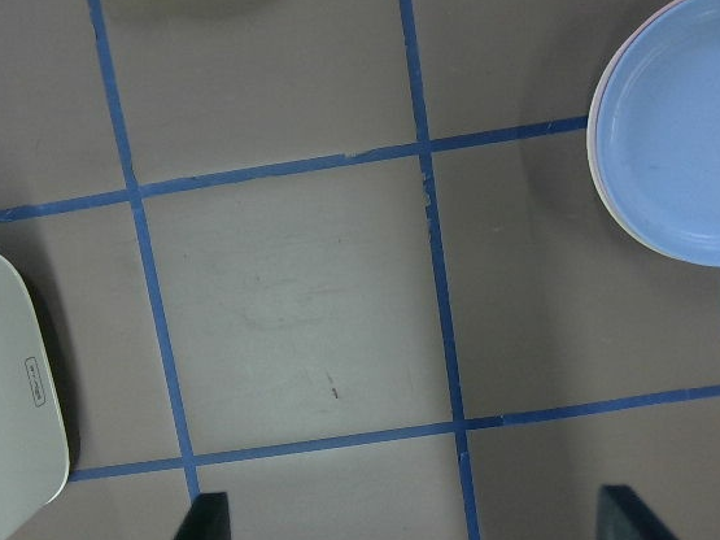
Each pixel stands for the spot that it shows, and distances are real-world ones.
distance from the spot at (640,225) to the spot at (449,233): 148 mm.
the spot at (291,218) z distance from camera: 499 mm.
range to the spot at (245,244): 502 mm.
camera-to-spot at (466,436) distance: 522 mm.
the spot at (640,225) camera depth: 470 mm.
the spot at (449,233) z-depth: 498 mm.
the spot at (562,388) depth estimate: 514 mm.
